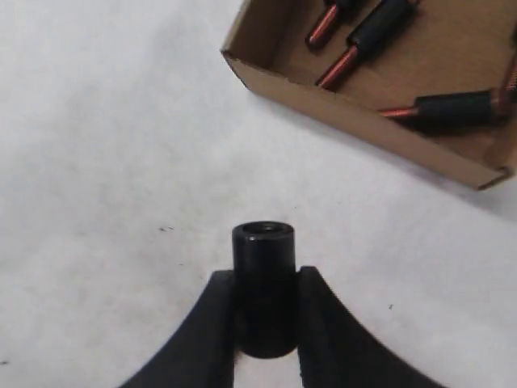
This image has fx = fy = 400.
Edge to edge, how wide is the sleeve, in centimetres? Leave out the unit.
Answer: 1.5
What is the distance between the camera and the sleeve, in centimetres? Leave out the unit.
Answer: 10.1
How far does the sleeve extend at its longest, in centimetres? Leave out the unit.
Answer: 3.6
